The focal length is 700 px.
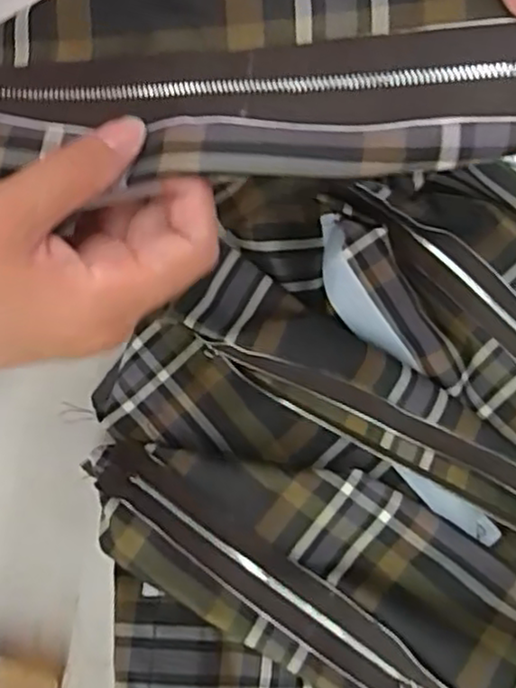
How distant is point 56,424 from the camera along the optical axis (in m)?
0.530

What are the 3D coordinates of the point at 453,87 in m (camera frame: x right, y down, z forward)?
(0.067, -0.087, 0.225)

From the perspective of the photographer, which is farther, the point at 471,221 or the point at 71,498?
the point at 71,498

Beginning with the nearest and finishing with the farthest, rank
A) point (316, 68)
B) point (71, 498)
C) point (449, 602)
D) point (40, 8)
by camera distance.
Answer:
1. point (316, 68)
2. point (40, 8)
3. point (449, 602)
4. point (71, 498)

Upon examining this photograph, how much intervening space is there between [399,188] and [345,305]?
8.4cm

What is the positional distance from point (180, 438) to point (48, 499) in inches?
4.47

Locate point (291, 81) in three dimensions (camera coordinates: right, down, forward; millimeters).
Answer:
(12, -95, 238)

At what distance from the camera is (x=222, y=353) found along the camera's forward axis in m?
0.455

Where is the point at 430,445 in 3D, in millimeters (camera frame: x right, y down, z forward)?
(110, 60, 464)

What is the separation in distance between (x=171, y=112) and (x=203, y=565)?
30.5cm

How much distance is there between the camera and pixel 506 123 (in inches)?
8.77

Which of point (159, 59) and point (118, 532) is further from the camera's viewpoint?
point (118, 532)

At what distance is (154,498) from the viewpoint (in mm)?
463

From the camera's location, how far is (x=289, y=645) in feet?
1.480

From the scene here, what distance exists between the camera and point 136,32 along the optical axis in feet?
0.828

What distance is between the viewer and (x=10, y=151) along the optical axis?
0.240 m

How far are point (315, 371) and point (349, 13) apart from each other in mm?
259

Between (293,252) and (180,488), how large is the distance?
16.5 centimetres

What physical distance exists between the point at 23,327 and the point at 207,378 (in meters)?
0.261

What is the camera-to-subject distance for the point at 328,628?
0.450 metres

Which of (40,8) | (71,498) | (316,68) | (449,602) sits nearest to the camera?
(316,68)

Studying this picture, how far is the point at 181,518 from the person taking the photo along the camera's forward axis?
0.464m
